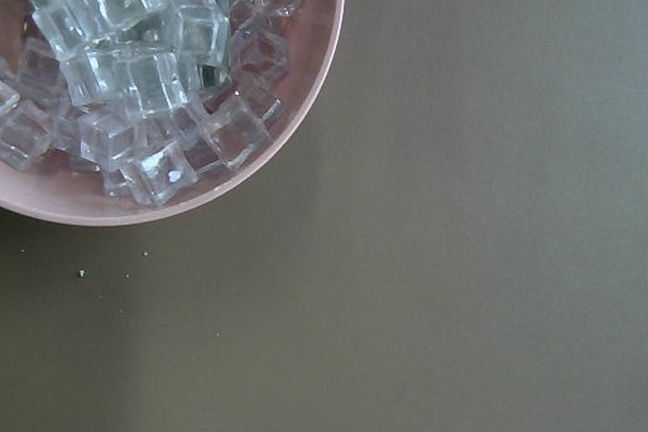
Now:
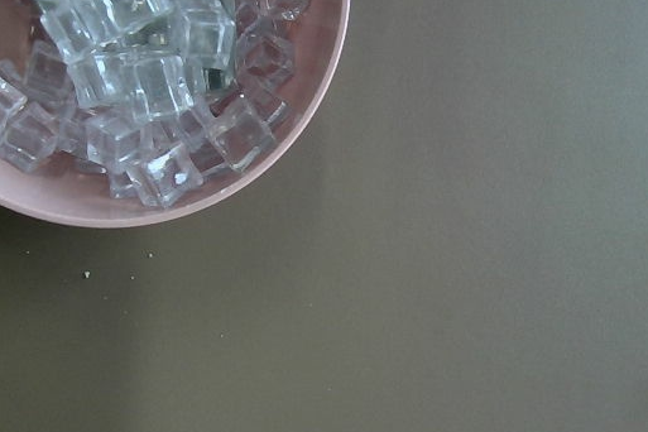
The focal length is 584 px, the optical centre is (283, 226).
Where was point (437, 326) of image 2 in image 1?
[434, 324]
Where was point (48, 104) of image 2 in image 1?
[41, 101]
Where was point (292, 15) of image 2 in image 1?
[287, 12]
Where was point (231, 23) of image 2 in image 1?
[225, 19]
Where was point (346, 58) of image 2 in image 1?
[342, 55]
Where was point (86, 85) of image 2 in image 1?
[79, 82]
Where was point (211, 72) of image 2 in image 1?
[205, 69]
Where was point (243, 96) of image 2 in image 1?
[237, 93]
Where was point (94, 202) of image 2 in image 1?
[88, 200]
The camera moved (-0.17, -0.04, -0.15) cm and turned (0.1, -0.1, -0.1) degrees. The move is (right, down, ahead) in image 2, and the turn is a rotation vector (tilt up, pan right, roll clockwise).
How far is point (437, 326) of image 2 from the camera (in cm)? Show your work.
Match in image 1: (434, 324)
Lens distortion: small
Without the rotation = (434, 324) rotated by (-0.1, 0.1, 0.1) degrees = (435, 325)
Disparity in x = 435 - 437 = -2 px, too small to triangulate
Estimated depth ≈ 34.5 cm
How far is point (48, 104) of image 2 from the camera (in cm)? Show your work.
Match in image 1: (41, 101)
Lens distortion: small
Without the rotation = (41, 101) rotated by (-0.1, 0.1, 0.1) degrees = (43, 102)
Disparity in x = 43 - 48 = -5 px, too small to triangulate
Estimated depth ≈ 27.6 cm
